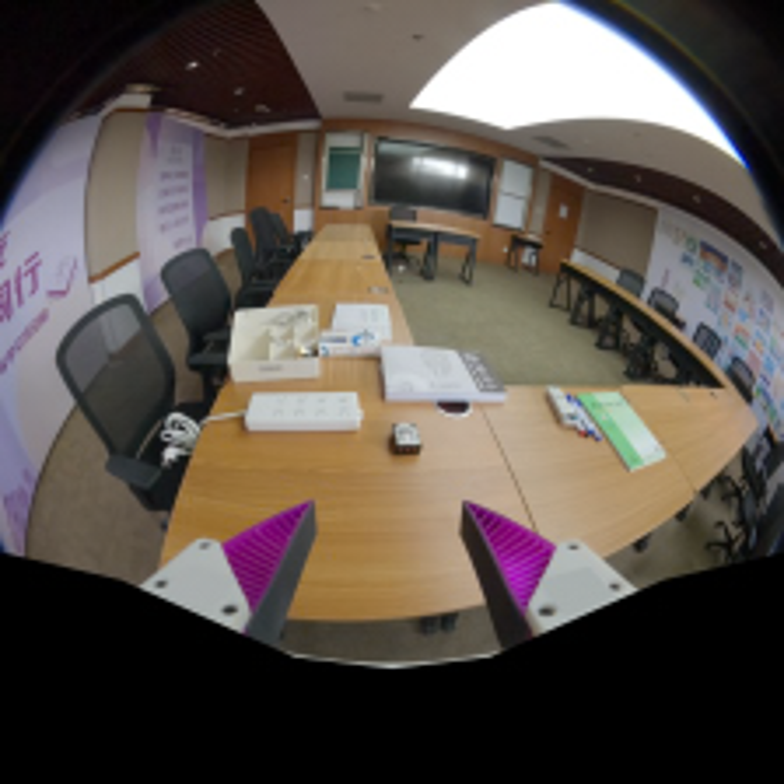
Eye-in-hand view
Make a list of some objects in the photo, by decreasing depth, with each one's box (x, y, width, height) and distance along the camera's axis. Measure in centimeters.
black flat screen: [374, 140, 120, 77]; 442.4 cm
black office chair: [385, 206, 39, 64]; 414.2 cm
black office chair: [595, 270, 49, 80]; 290.2 cm
black office chair: [270, 214, 42, 45]; 265.0 cm
black office chair: [623, 287, 56, 91]; 253.7 cm
black office chair: [248, 206, 50, 74]; 211.6 cm
black office chair: [231, 228, 45, 84]; 152.9 cm
black office chair: [161, 248, 70, 154]; 116.8 cm
thick white book: [332, 304, 60, 36]; 95.7 cm
white storage box: [228, 304, 90, 78]; 70.2 cm
thick white book: [382, 346, 126, 56]; 70.0 cm
white power strip: [546, 385, 35, 42]; 64.7 cm
green book: [578, 392, 87, 80]; 60.9 cm
white power strip: [245, 392, 119, 38]; 54.6 cm

